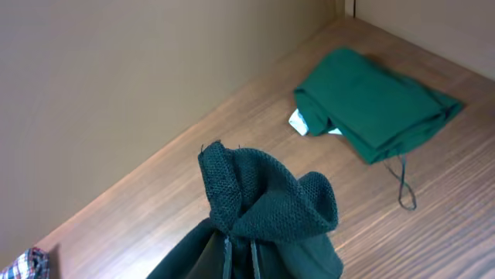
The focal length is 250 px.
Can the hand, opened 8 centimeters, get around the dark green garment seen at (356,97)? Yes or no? no
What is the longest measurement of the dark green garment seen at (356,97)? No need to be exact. approximately 28 centimeters
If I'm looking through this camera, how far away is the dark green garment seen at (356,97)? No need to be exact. approximately 54 centimeters
